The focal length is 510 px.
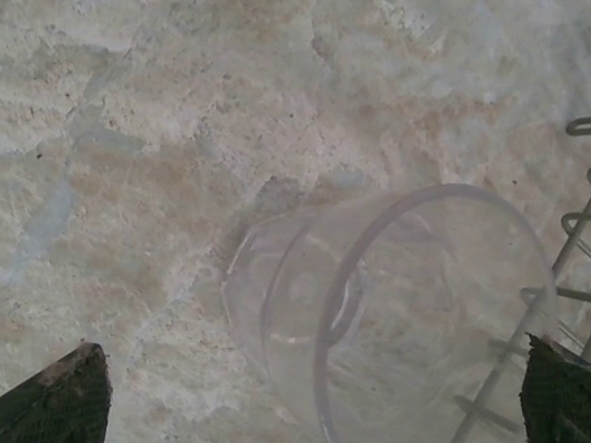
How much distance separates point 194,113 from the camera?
187 millimetres

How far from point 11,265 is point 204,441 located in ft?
0.311

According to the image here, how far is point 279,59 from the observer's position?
20.2 centimetres

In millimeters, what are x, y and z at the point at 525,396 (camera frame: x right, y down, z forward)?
(44, 33, 96)

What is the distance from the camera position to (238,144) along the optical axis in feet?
0.643

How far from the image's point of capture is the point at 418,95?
235 mm

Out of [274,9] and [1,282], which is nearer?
[1,282]

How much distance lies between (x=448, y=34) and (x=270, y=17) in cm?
9.6

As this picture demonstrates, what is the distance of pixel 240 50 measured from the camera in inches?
7.63

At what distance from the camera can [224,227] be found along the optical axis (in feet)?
0.641

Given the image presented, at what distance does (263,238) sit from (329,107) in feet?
0.204

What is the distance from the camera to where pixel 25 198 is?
0.539ft

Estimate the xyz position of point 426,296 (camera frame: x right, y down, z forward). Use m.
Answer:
(0.063, 0.036, 0.244)

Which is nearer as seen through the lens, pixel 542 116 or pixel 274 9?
pixel 274 9

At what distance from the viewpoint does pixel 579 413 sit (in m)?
0.077

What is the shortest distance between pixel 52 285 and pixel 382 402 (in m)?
0.149

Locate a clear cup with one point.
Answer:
(403,335)

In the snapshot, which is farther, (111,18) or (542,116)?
(542,116)
